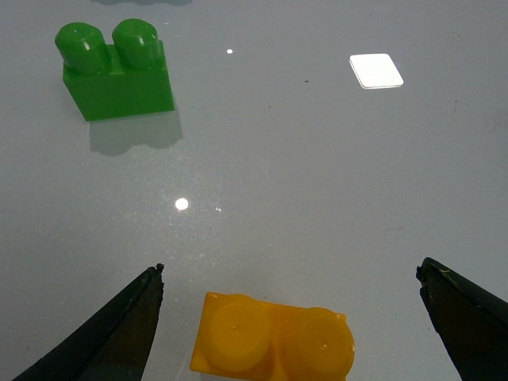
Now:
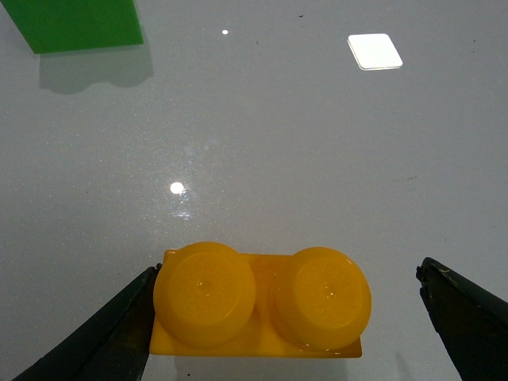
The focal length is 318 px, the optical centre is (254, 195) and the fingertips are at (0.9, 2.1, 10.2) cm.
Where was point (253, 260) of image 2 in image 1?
[270, 308]
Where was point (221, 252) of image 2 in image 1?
[249, 303]
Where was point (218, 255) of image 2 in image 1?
[247, 306]
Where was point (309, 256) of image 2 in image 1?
[311, 315]
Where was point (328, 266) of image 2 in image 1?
[324, 324]
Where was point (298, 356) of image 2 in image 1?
out of view
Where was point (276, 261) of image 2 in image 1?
[287, 311]
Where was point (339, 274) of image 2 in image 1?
[331, 331]
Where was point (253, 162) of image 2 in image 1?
[267, 215]
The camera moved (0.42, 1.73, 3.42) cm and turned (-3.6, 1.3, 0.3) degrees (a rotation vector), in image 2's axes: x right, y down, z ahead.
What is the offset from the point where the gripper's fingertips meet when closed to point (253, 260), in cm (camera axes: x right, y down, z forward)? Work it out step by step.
Same point in image 1: (270, 308)
Lens distortion: small
Without the rotation = (270, 308) rotated by (3.6, -1.3, -0.3) degrees = (263, 286)
Shift in y = 286 - 260 = 26 px
Pixels from centre = 286 - 195 = 91 px
Depth = (focal length * move down - pixels from centre * move ahead) / shift = (318 * 1.73 - 91 * 3.42) / 26 = (550.14 - 311.22) / 26 = 238.92 / 26 = 9.2 cm
Right of the camera = (x - centre x) * depth / focal length = (253 - 254) * 9.2 / 318 = 0.0 cm
Down from the camera = (y - centre y) * depth / focal length = (260 - 195) * 9.2 / 318 = 1.9 cm
Offset = (right, down, depth) - fingertips = (0.0, 1.9, 9.2) - (0.9, 2.1, 10.2) = (-0.9, -0.2, -1.0) cm
Between the fingers? yes
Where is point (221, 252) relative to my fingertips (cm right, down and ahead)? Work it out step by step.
Same point in image 1: (249, 303)
Lens distortion: small
Without the rotation = (249, 303) rotated by (3.6, -1.3, -0.3) degrees = (242, 281)
Shift in y = 281 - 252 = 29 px
Pixels from centre = 281 - 195 = 86 px
Depth = (focal length * move down - pixels from centre * move ahead) / shift = (318 * 1.73 - 86 * 3.42) / 29 = (550.14 - 294.12) / 29 = 256.02 / 29 = 8.8 cm
Right of the camera = (x - centre x) * depth / focal length = (221 - 254) * 8.8 / 318 = -0.9 cm
Down from the camera = (y - centre y) * depth / focal length = (252 - 195) * 8.8 / 318 = 1.6 cm
Offset = (right, down, depth) - fingertips = (-0.9, 1.6, 8.8) - (0.9, 2.1, 10.2) = (-1.8, -0.5, -1.4) cm
Between the fingers? maybe
